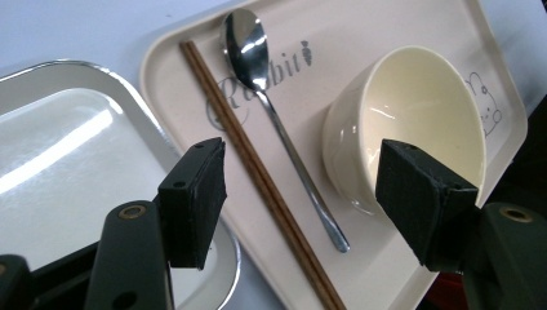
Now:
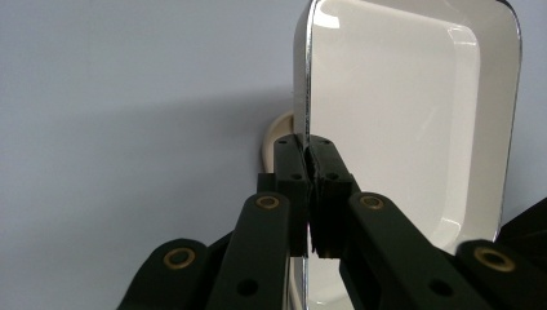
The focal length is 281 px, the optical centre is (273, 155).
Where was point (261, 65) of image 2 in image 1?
out of view
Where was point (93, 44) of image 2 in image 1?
out of view
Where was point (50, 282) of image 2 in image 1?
out of view
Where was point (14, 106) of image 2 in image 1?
out of view
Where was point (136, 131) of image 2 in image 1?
out of view
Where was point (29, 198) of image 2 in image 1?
out of view
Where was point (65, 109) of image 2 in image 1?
out of view
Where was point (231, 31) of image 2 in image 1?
out of view
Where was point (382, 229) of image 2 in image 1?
on the gripper
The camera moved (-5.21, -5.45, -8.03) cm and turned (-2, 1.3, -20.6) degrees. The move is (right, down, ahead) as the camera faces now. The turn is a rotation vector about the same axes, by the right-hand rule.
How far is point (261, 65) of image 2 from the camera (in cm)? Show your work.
In image 1: out of view, so can't triangulate
Depth ≈ 23.4 cm
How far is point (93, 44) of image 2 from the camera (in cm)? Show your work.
In image 1: out of view, so can't triangulate
Depth ≈ 17.9 cm
